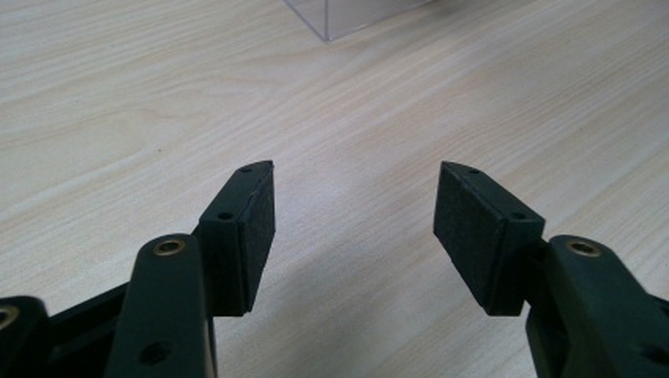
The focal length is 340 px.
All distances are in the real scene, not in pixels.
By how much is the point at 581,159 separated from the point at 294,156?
13.2 centimetres

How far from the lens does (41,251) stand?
126 millimetres

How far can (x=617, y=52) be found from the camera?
0.198m

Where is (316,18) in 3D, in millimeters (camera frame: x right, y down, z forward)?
(-11, -102, 202)

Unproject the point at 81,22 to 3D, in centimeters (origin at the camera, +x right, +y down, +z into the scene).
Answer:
(-14.5, -9.5, 19.4)

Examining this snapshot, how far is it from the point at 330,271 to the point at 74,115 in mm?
141

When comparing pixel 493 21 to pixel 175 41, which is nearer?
pixel 175 41

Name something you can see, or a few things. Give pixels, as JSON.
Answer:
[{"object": "clear plastic stand", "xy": [347, 16]}]

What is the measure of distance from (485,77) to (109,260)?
19.4 centimetres

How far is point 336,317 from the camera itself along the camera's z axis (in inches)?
4.66

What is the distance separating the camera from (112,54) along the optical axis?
18.1 centimetres

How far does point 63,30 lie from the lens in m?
0.190

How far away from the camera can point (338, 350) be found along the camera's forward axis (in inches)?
4.45

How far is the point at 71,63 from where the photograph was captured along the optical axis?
0.580 ft

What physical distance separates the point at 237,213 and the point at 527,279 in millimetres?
66

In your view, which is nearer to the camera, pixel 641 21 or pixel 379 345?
pixel 379 345

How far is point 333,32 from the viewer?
194 millimetres

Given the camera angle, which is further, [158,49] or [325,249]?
[158,49]
